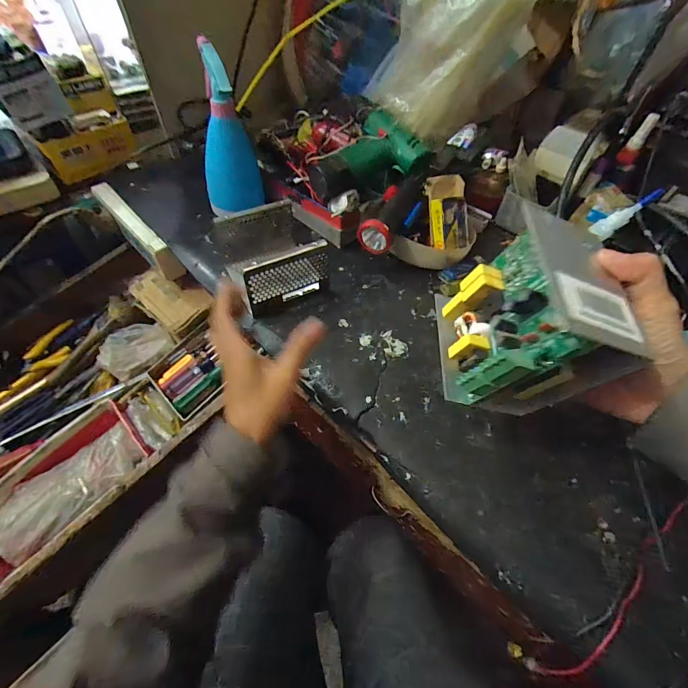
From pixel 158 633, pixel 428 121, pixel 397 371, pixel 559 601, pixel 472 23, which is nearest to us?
pixel 158 633

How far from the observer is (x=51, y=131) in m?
0.540

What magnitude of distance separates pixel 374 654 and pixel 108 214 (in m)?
0.708

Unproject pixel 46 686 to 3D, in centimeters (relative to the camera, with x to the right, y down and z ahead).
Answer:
(-18.1, 20.8, 21.4)

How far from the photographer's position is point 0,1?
62.77 inches

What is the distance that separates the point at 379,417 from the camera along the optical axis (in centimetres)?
36.7

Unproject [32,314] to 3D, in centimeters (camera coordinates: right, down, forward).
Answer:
(-52.9, -5.0, 59.9)

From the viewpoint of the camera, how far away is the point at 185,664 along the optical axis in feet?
0.781

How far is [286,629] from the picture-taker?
1.414 ft

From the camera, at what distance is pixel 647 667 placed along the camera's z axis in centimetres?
27.0

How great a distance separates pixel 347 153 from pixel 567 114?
0.437 m

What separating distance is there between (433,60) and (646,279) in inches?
19.17

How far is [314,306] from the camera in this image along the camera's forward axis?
0.454m

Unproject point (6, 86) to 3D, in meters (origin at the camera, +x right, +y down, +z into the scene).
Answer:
(-0.464, -0.353, 0.484)

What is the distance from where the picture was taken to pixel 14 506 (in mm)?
452

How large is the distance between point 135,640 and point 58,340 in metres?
0.556

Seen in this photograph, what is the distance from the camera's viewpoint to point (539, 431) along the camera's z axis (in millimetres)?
372

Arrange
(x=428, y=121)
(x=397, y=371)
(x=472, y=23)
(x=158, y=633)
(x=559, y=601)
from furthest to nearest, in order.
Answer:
(x=428, y=121), (x=472, y=23), (x=397, y=371), (x=559, y=601), (x=158, y=633)

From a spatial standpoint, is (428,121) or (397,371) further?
(428,121)

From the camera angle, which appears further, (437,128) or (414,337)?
(437,128)

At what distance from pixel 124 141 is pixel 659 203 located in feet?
2.871

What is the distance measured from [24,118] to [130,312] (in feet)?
0.995

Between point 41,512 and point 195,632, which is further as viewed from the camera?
point 41,512
